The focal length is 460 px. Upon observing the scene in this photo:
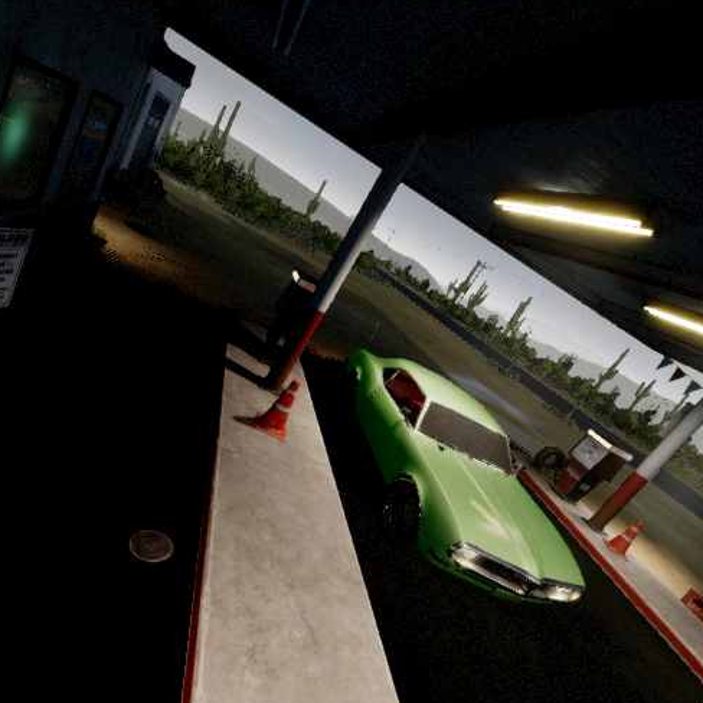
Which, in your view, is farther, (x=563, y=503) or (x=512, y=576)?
(x=563, y=503)

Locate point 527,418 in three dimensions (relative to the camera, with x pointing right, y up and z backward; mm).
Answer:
(6800, -2667, -18501)

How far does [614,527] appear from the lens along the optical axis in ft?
36.2

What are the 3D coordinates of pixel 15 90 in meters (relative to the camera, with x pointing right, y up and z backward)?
(-3.19, 2.46, -4.25)

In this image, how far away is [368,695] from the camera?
2993 mm

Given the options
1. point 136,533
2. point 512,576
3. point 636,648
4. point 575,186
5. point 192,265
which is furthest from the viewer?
point 192,265

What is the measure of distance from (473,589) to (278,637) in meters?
3.08

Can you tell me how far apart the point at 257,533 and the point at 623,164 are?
14.6 ft

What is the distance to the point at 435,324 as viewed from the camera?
1418 inches

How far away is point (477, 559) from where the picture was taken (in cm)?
459

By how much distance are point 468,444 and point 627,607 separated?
160 inches

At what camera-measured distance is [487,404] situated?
1669 centimetres

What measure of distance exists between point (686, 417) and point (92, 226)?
11.8 meters

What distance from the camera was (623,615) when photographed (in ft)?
22.9

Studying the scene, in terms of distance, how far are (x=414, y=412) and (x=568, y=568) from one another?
2.78 metres

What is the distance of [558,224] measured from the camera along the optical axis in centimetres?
740

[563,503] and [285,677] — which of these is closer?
[285,677]

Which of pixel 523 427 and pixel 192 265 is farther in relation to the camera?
pixel 523 427

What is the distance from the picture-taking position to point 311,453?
562 cm

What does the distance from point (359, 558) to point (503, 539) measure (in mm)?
1466

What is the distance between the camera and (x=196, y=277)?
1064 centimetres

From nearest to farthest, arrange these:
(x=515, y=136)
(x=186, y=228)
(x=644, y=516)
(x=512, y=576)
(x=512, y=576) → (x=515, y=136) → (x=644, y=516) → (x=186, y=228)

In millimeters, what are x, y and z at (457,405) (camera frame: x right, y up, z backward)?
(1429, -760, -6450)
